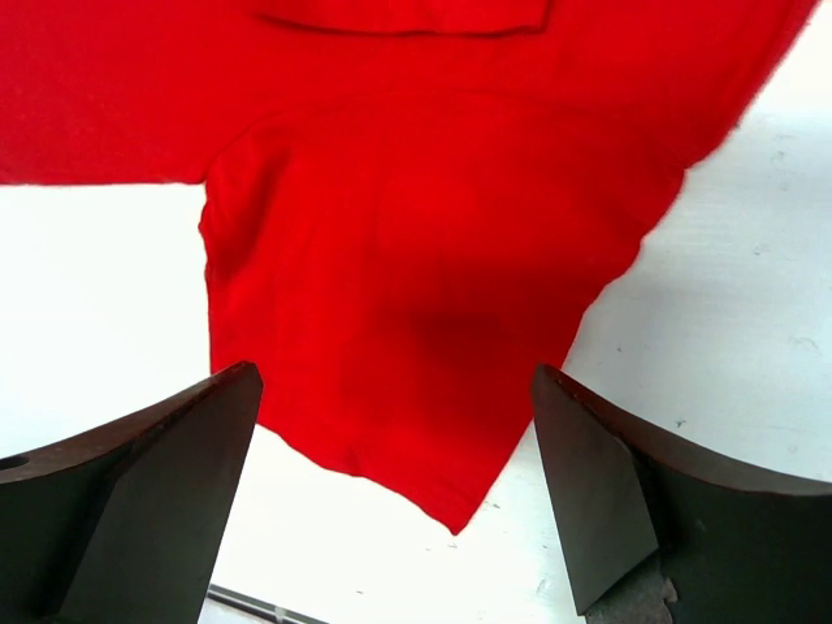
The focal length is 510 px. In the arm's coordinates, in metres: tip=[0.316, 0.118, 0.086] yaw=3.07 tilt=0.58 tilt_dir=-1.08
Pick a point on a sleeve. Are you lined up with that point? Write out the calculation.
Sleeve: at (429, 325)
Going straight down, the gripper lands at: (460, 293)
Offset right in the image ~ -0.014 m
Offset up in the image ~ -0.017 m
Image right, in the arm's axes = (cos(yaw), sin(yaw)) = (cos(3.07), sin(3.07)) = (-0.997, 0.072)
Image up, in the arm's axes = (-sin(yaw), cos(yaw)) = (-0.072, -0.997)
Move = offset right * image right + offset up * image up = -0.014 * (-0.997, 0.072) + (-0.017) * (-0.072, -0.997) = (0.015, 0.016) m
New position = tip + move = (0.316, 0.118) + (0.015, 0.016) = (0.331, 0.134) m
Distance to move = sqrt(0.015**2 + 0.016**2) = 0.022 m
Lined up (within 0.02 m)? 0.022 >= 0.02, so no
